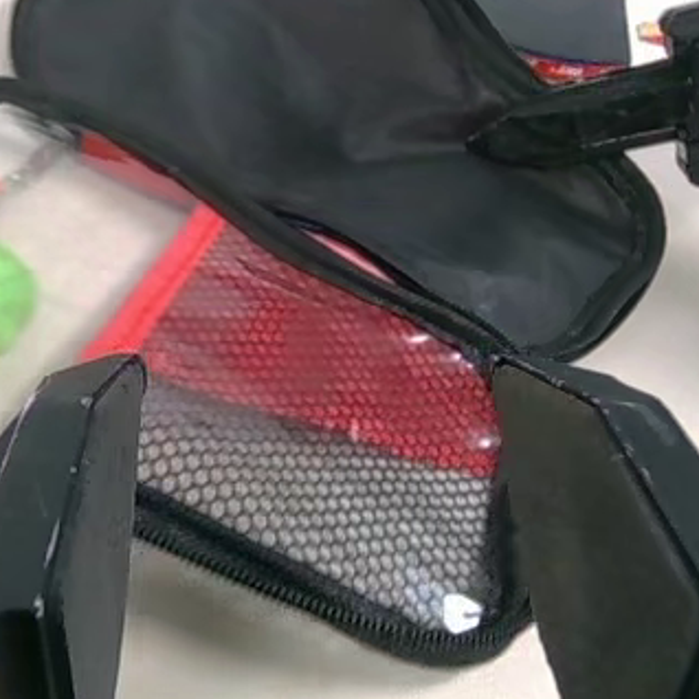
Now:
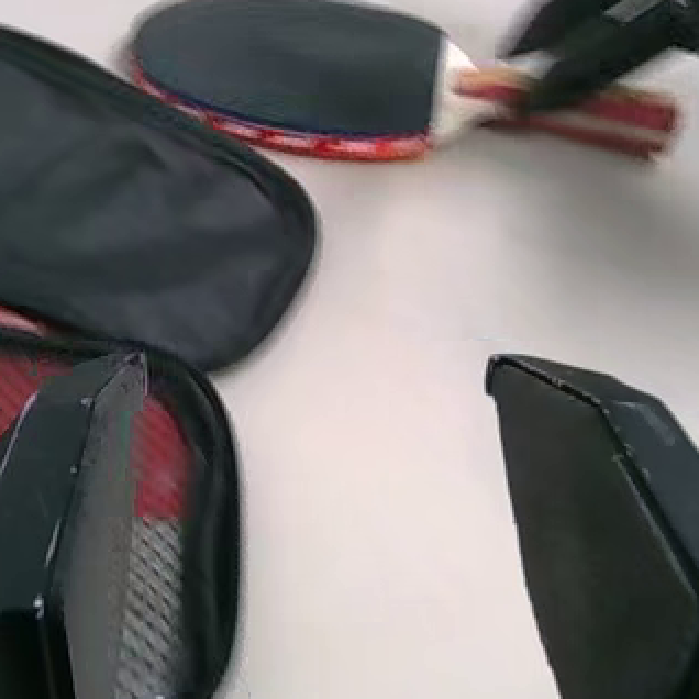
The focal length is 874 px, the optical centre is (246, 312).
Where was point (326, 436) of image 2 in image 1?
hidden
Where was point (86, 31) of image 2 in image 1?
hidden
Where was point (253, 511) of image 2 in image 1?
hidden
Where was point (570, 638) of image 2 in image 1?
on the gripper
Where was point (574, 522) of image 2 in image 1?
on the gripper
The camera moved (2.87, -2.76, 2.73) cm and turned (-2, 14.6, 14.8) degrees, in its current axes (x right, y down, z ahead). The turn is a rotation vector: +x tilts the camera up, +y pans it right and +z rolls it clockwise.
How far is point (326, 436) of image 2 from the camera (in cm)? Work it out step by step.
Match in image 1: hidden, so can't triangulate
Estimated depth ≈ 23.5 cm
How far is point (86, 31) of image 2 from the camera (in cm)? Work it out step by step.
Match in image 1: hidden, so can't triangulate
Estimated depth ≈ 41.4 cm
